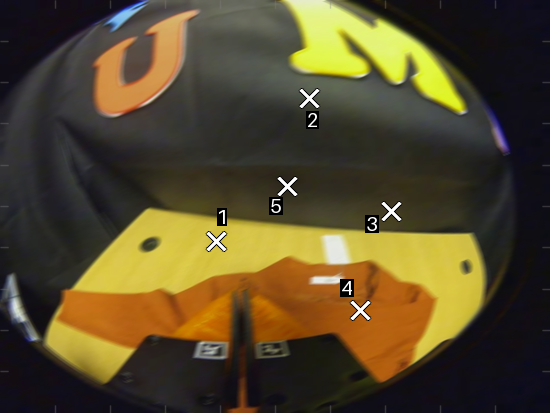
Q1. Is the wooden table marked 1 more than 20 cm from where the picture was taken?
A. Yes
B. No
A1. A

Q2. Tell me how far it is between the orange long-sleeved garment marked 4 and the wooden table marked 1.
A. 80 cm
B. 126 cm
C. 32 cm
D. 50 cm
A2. C

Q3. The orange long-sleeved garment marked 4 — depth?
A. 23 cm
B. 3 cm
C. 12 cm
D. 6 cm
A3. A

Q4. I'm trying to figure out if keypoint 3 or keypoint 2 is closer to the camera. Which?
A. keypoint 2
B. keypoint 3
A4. A

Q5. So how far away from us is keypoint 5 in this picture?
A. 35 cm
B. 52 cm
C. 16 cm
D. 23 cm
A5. A

